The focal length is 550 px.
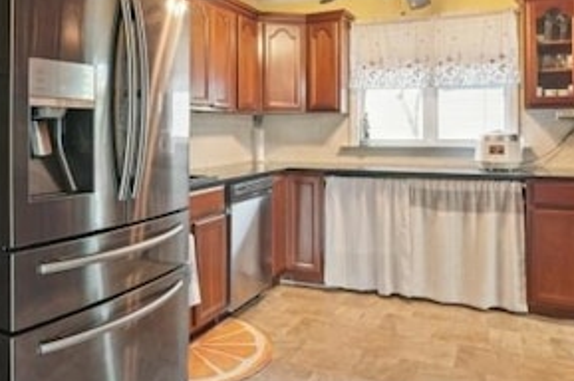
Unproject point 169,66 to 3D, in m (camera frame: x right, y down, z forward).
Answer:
(-0.50, -0.53, 2.24)

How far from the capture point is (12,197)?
1581 millimetres

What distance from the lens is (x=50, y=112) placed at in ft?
5.76

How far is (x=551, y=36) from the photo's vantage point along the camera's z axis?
3832 millimetres

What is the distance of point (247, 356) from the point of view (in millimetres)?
3020

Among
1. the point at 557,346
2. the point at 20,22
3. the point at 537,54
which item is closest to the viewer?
the point at 20,22

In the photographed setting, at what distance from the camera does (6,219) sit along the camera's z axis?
159cm

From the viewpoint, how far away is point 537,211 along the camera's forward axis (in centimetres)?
362

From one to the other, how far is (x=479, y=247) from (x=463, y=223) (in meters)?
0.18

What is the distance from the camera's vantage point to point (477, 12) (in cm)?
419

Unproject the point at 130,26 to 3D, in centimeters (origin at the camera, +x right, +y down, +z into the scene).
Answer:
(-59, -61, 194)

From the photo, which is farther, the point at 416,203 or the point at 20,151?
the point at 416,203

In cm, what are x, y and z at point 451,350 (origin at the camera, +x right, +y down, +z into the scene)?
(88, 85, 319)

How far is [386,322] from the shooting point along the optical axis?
11.8 ft

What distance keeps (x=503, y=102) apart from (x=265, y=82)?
1835mm

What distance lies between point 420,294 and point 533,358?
98cm

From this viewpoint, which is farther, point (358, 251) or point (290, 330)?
point (358, 251)

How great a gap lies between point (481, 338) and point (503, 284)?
571mm

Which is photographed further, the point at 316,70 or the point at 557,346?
the point at 316,70

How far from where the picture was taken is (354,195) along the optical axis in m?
4.08

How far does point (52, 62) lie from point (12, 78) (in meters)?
0.15

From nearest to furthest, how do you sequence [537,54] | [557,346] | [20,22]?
[20,22] → [557,346] → [537,54]

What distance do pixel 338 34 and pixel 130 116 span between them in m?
2.76
